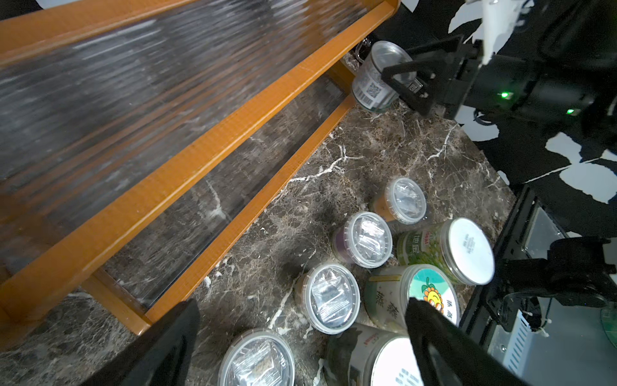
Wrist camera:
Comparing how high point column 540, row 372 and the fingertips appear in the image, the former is lower.
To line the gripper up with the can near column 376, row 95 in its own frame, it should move 10.6 centimeters right and 5.7 centimeters up.
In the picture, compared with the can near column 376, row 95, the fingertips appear lower.
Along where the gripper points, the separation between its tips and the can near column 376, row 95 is 27.4 centimeters.
